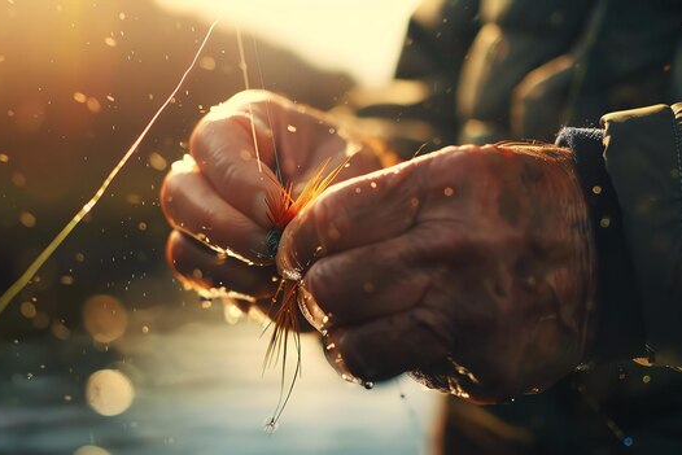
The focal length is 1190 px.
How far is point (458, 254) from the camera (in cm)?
43.9
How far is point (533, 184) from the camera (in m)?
0.447
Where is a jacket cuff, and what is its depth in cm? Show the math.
Position in the image: (608, 254)
Endpoints: (585, 130), (624, 358)
Span in the image = sqrt((624 - 585)^2 + (358 - 130)^2) = 231 px
Physical span ≈ 8.9 cm
Depth = focal length * physical span / span in the image = 1190 * 8.9 / 231 = 45.8 cm
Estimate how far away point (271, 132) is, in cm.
62.8
